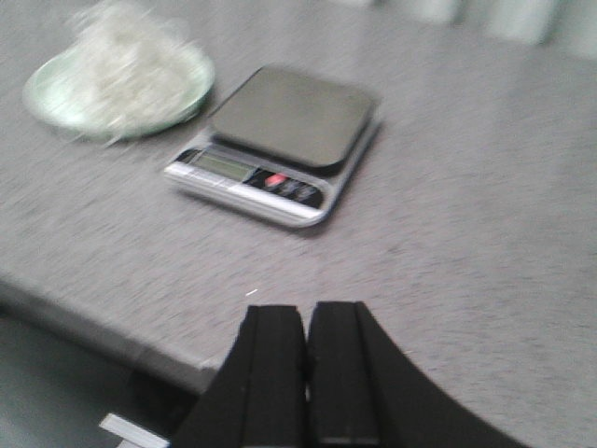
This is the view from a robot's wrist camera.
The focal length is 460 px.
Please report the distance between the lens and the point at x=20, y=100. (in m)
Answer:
0.490m
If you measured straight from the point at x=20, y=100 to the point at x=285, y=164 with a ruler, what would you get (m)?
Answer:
0.304m
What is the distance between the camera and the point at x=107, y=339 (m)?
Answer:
0.326m
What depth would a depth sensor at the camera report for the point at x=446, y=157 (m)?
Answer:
0.473m
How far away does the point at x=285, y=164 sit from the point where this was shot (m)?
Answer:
0.406m
